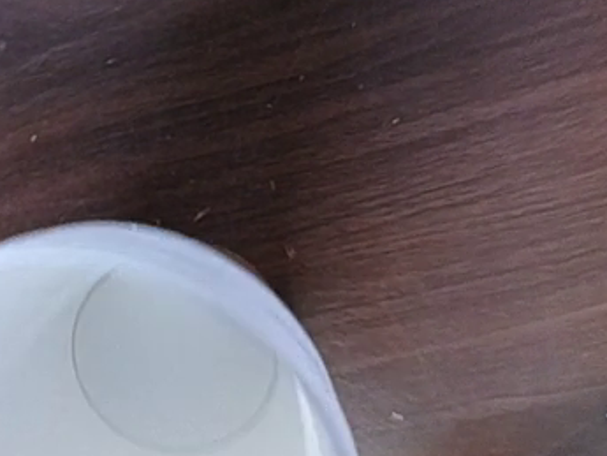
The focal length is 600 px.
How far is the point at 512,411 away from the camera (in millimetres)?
213

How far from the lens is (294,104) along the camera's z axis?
0.20 metres

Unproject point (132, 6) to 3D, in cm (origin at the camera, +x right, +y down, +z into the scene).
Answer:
(-6.1, -8.0, 19.9)

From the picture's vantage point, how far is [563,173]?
0.678 ft

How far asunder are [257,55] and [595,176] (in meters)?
0.13

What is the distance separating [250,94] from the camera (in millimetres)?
202

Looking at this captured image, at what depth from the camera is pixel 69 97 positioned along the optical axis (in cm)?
20.1

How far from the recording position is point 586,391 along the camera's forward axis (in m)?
0.21

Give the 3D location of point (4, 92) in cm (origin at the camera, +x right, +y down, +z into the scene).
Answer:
(-11.2, -5.0, 20.0)

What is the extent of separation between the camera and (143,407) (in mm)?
204

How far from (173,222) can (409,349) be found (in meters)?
0.10

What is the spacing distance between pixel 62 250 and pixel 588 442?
0.22 metres

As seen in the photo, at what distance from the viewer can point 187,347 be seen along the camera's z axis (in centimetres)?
20.4

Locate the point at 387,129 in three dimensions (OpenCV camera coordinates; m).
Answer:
(0.029, -0.034, 0.204)

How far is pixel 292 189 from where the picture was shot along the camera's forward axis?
0.672 ft

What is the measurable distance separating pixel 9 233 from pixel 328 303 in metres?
0.12

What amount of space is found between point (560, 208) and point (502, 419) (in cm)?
8.3

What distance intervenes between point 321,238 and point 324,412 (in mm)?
117
